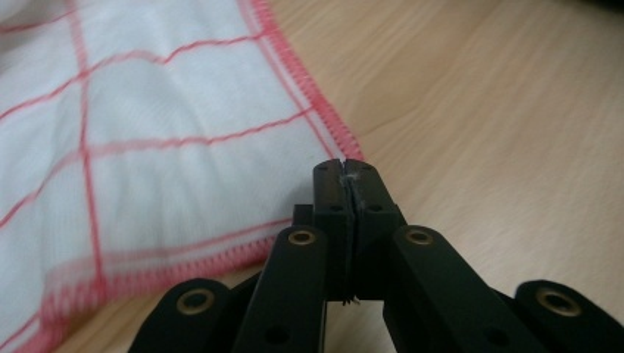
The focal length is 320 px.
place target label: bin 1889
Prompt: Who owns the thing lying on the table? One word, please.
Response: Unknown

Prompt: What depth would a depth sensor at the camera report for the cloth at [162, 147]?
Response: I'd say 146 millimetres.

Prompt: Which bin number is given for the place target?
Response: Bin 1889

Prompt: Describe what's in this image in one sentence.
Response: A black two-fingered gripper is at the edge of a white cloth with red lines and red stitched edging, lying on a light wood-grain surface.

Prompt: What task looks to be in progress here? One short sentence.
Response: The gripper seems to be handling a cloth by its edge.

